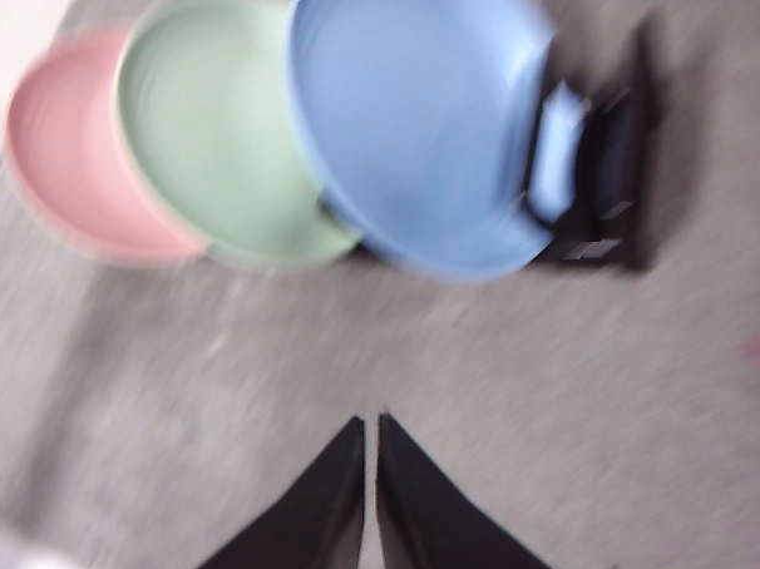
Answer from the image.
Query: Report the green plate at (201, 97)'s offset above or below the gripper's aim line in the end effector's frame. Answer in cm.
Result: It's 6.1 cm up in the gripper's frame.
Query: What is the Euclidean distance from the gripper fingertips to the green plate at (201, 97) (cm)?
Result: 32.8 cm, roughly.
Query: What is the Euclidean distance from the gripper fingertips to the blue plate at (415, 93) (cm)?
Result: 26.0 cm, roughly.
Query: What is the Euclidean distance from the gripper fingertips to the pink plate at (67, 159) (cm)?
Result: 44.2 cm, roughly.
